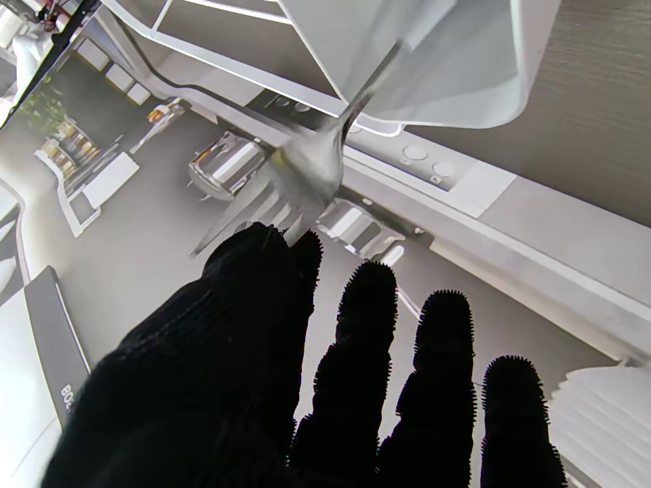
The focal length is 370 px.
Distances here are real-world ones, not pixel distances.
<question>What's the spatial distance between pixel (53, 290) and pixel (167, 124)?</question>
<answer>approximately 322 mm</answer>
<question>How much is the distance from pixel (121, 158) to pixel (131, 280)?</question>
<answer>approximately 298 mm</answer>
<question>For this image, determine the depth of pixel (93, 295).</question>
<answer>approximately 460 mm</answer>
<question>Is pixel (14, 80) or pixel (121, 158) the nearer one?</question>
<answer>pixel (121, 158)</answer>
